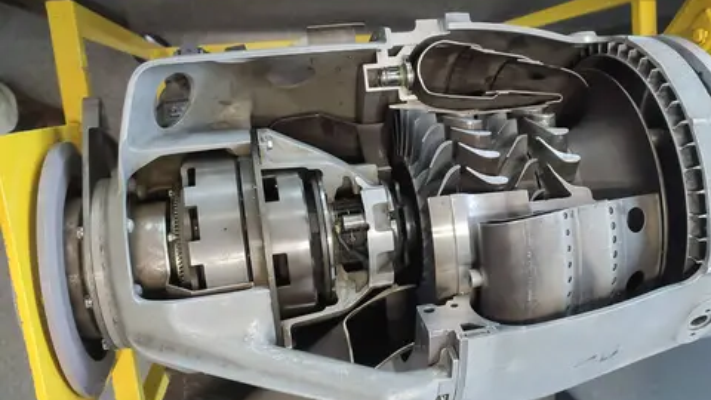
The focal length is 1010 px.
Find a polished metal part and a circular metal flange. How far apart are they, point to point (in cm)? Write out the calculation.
Polished metal part: pixel (568, 258), depth ≈ 109.8 cm
Circular metal flange: pixel (55, 273), depth ≈ 104.4 cm
Offset in the image plane ≈ 53.6 cm
Depth offset = 109.8 - 104.4 = 5.4 cm
Distance = √(offset in the image plane² + depth offset²) = √(53.6² + 5.4²) = 53.9 cm
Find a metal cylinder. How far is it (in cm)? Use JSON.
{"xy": [291, 243], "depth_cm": 107.0}
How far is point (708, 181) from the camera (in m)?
1.11
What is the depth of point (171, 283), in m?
1.07
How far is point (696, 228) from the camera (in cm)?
112.9
